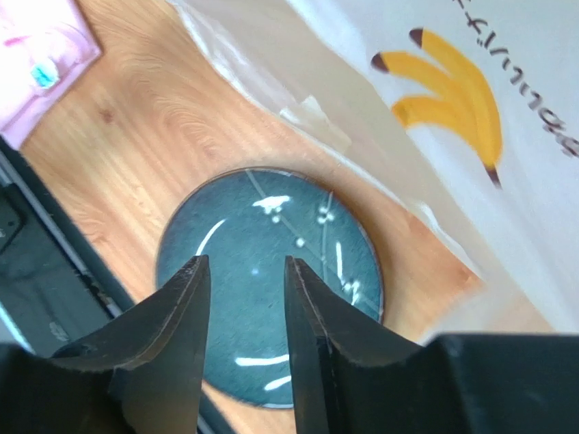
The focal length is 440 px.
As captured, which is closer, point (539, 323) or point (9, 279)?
point (539, 323)

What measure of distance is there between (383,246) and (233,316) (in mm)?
150

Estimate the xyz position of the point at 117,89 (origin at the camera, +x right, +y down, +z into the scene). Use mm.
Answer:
(-179, -133, 443)

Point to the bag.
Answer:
(534, 124)

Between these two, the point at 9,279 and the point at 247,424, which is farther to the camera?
the point at 9,279

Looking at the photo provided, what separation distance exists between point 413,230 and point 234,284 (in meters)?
0.164

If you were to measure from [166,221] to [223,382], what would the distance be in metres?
0.167

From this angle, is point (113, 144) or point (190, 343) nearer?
point (190, 343)

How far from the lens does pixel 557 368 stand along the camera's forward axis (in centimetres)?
3.5

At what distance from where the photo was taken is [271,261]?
0.390m

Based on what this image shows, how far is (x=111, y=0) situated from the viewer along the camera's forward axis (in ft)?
1.434

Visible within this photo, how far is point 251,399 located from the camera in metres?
0.407

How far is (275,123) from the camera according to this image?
397 mm

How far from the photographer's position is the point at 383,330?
8.7 cm

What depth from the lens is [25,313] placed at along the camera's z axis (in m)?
0.496

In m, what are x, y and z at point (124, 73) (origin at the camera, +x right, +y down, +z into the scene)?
(-0.171, -0.148, 0.439)

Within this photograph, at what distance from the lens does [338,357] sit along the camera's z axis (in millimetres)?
68

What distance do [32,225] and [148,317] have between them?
48.1 cm
